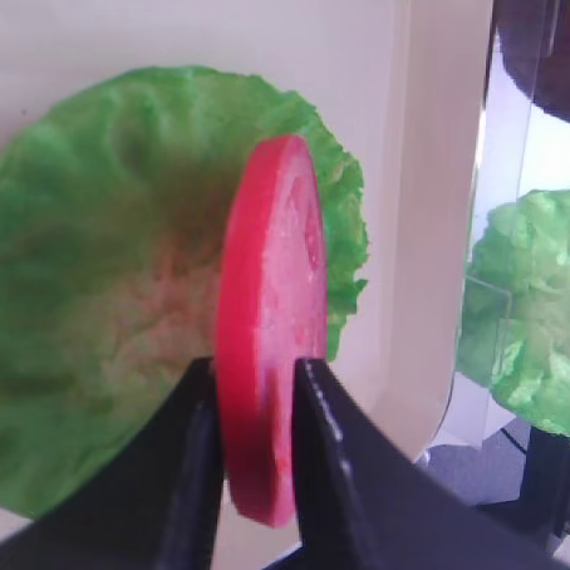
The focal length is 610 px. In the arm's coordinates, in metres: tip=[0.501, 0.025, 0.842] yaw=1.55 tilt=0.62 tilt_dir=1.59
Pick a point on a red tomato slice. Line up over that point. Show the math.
Red tomato slice: pixel (273, 319)
Spot straight below the gripper: (166, 310)
Offset right in the picture ≈ -0.006 m (measured in the arm's xy plane; from this camera angle, the point appears right of the landing spot)
Offset up in the picture ≈ 0.021 m
Picture right, in the arm's axes = (cos(yaw), sin(yaw)) = (cos(1.55), sin(1.55)) = (0.021, 1.000)
Picture up, in the arm's axes = (-sin(yaw), cos(yaw)) = (-1.000, 0.021)
Move = offset right × picture right + offset up × picture up = -0.006 × (0.021, 1.000) + 0.021 × (-1.000, 0.021) = (-0.021, -0.006) m
Target = tip + move = (0.501, 0.025) + (-0.021, -0.006) = (0.480, 0.019) m
Distance to move = √((-0.021)² + (-0.006)²) = 0.022 m
Lined up before the move (within 0.02 m)? 0.022 ≥ 0.02, so no
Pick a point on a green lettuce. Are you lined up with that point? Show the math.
Green lettuce: pixel (80, 319)
Spot straight below the gripper: (166, 310)
Offset right in the picture ≈ -0.021 m
Offset up in the picture ≈ 0.005 m
Picture right, in the arm's axes = (cos(yaw), sin(yaw)) = (cos(1.55), sin(1.55)) = (0.021, 1.000)
Picture up, in the arm's axes = (-sin(yaw), cos(yaw)) = (-1.000, 0.021)
Move = offset right × picture right + offset up × picture up = -0.021 × (0.021, 1.000) + 0.005 × (-1.000, 0.021) = (-0.005, -0.021) m
Target = tip + move = (0.501, 0.025) + (-0.005, -0.021) = (0.496, 0.004) m
Distance to move = √((-0.005)² + (-0.021)²) = 0.022 m
Lined up (within 0.02 m)? 0.022 ≥ 0.02, so no
